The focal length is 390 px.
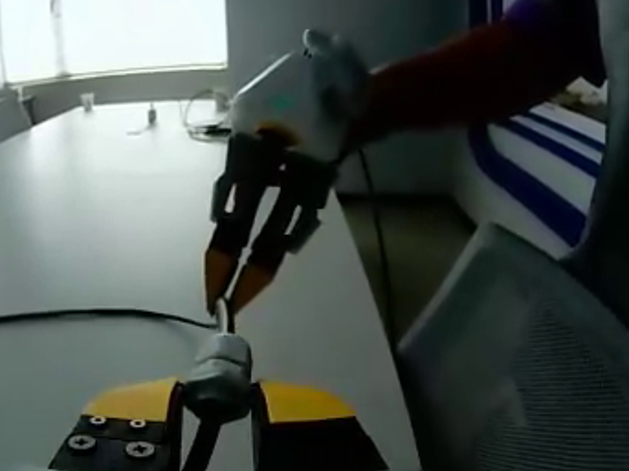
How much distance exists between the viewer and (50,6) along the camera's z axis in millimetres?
1912

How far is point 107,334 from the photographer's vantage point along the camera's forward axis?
1.233ft

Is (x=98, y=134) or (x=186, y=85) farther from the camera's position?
(x=186, y=85)

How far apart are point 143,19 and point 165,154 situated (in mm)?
1712

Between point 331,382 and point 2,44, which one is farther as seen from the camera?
point 2,44

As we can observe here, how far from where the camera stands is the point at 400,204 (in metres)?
2.728

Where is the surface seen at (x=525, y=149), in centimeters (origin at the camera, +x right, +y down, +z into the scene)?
(108.6, -39.4, 172.0)

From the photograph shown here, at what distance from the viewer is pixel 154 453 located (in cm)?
6.9

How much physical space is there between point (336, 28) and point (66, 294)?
2.182 m

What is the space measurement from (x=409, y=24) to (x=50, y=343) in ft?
7.970

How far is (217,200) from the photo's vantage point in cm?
27.5

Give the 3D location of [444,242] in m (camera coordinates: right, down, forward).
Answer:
(0.798, 0.052, 2.277)

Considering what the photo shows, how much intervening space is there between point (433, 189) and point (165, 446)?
2.776m

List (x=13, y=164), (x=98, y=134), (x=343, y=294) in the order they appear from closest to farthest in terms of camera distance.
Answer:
1. (x=343, y=294)
2. (x=13, y=164)
3. (x=98, y=134)

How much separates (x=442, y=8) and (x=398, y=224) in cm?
140.9

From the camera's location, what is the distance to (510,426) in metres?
0.255

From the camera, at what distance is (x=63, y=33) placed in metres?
2.023

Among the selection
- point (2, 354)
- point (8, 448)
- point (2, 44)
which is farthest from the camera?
point (2, 44)

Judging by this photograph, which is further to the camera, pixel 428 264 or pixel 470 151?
pixel 470 151

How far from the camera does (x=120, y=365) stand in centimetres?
34.2

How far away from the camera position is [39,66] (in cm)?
211.0

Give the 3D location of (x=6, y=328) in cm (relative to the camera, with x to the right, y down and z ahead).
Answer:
(-35.3, 12.1, 34.3)

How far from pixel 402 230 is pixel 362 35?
1204 mm
